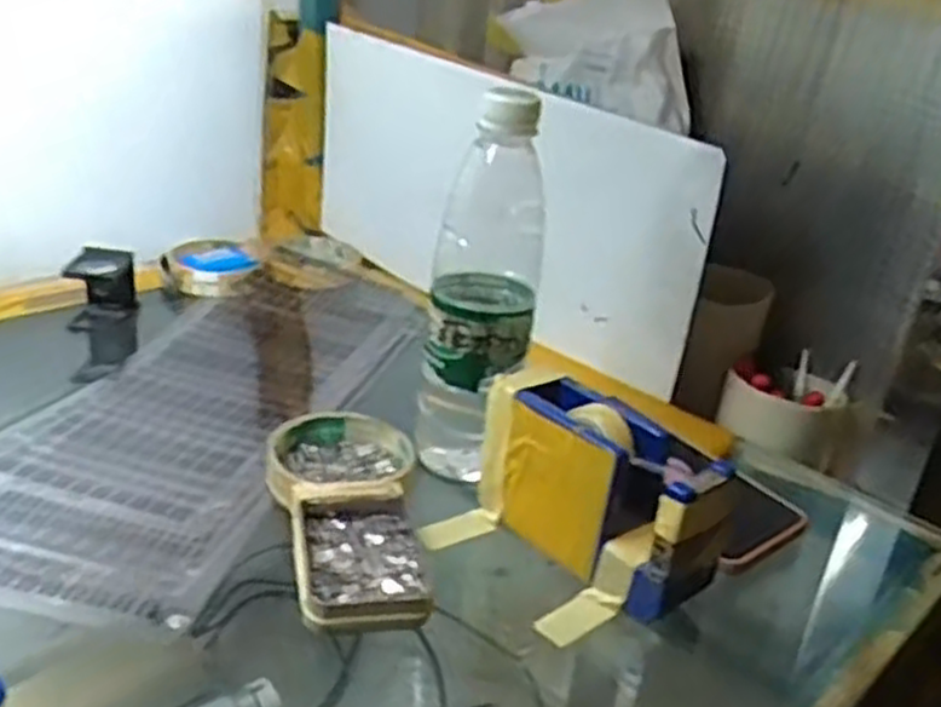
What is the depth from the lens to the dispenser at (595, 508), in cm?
49.3
